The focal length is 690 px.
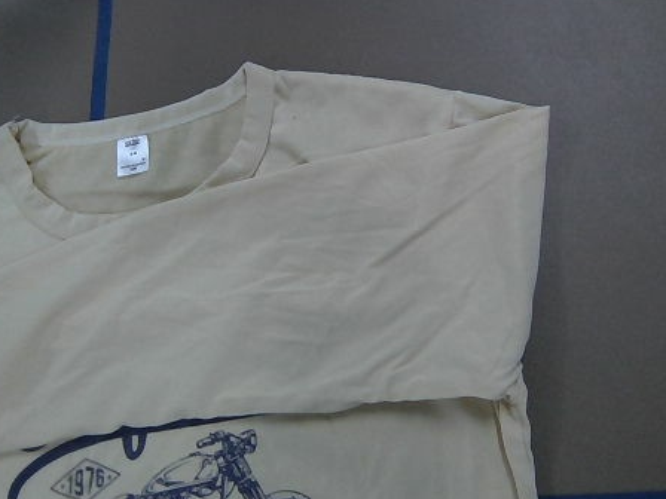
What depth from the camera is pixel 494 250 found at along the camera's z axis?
0.363 meters

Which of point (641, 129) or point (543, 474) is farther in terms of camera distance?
point (641, 129)

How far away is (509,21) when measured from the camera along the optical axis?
0.404 meters

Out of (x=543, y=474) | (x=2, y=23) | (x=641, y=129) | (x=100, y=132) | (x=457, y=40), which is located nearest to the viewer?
(x=543, y=474)

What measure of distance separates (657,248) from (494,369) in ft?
0.361

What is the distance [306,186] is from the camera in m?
0.402

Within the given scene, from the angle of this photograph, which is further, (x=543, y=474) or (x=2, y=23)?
(x=2, y=23)

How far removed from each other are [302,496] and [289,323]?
89 mm

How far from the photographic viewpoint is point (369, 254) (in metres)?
0.382

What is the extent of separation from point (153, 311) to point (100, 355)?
39 mm

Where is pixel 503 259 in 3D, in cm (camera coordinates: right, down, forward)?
(9.0, 0.5, 36.0)

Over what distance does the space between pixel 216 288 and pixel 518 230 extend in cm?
17.2

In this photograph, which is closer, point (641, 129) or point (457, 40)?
point (641, 129)

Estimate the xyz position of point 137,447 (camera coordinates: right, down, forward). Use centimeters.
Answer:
(-10.5, 10.7, 38.1)

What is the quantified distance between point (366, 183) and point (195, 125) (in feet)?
0.389

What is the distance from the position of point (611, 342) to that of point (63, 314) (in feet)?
1.012

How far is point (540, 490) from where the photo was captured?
1.111 ft

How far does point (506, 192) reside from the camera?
0.369m

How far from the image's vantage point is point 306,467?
359 millimetres

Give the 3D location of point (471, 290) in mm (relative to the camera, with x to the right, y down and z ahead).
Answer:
(73, 21, 361)

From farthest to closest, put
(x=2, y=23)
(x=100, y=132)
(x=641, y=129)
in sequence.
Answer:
(x=2, y=23)
(x=100, y=132)
(x=641, y=129)

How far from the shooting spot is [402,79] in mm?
410

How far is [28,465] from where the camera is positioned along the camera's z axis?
0.393 meters
